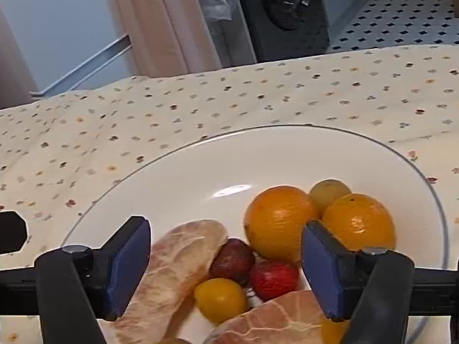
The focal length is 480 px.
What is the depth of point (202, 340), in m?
0.22
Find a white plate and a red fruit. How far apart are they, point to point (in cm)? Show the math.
White plate: at (208, 178), depth ≈ 30.7 cm
Red fruit: at (232, 264), depth ≈ 23.3 cm
Gap across the image ≈ 3.8 cm
Depth gap = 30.7 - 23.3 = 7.4 cm
Total distance = √(gap across the image² + depth gap²) = √(3.8² + 7.4²) = 8.3 cm
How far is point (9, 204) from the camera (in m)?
0.40
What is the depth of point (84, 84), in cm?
119.0
